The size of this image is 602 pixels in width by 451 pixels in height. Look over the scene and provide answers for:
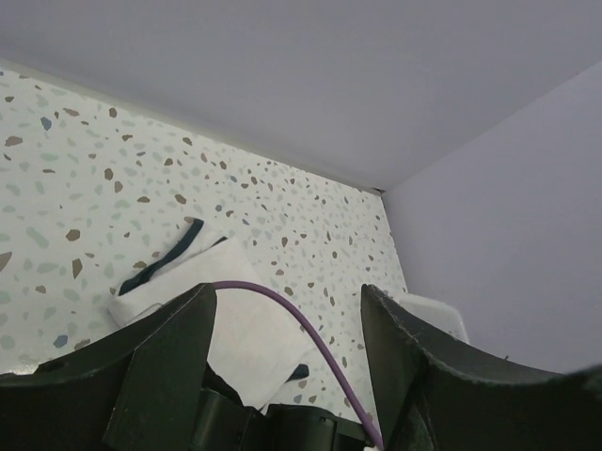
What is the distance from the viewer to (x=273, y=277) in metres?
0.667

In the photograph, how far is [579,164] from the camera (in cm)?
75.3

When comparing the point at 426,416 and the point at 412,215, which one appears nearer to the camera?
the point at 426,416

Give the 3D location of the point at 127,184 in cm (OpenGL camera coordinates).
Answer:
(-27.2, 6.7, -55.2)

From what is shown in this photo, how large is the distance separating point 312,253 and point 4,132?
531 millimetres

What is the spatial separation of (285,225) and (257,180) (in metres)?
0.108

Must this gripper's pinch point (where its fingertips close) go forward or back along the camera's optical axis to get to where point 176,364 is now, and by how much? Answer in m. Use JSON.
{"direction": "back", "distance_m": 0.047}

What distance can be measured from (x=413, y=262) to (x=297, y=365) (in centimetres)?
51.5

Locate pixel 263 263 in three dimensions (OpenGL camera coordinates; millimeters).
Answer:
(-78, -63, -667)

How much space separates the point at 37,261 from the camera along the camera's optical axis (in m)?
0.432

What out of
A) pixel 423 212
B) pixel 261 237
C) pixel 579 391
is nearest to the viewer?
pixel 579 391

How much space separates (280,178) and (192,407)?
0.705 metres

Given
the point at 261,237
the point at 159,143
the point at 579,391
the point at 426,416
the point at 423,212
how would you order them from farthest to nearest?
the point at 423,212 → the point at 261,237 → the point at 159,143 → the point at 426,416 → the point at 579,391

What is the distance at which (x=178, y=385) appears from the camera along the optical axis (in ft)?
0.337

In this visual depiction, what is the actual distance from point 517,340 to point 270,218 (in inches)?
23.33

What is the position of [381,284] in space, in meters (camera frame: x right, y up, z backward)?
(0.180, -0.134, -0.886)

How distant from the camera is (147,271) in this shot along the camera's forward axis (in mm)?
509

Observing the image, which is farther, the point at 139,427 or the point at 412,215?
the point at 412,215

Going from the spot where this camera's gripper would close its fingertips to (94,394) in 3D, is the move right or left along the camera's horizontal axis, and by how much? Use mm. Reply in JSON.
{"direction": "left", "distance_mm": 28}

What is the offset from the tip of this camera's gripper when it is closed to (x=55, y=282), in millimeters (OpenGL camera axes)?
(-294, -40, -288)

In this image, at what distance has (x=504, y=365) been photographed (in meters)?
0.072

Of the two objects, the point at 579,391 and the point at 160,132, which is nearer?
the point at 579,391

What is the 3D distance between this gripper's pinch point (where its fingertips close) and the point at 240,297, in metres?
0.473

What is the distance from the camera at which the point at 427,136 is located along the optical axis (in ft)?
2.916

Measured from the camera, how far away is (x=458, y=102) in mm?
792

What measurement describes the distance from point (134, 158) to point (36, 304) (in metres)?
0.260

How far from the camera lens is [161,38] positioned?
533 mm
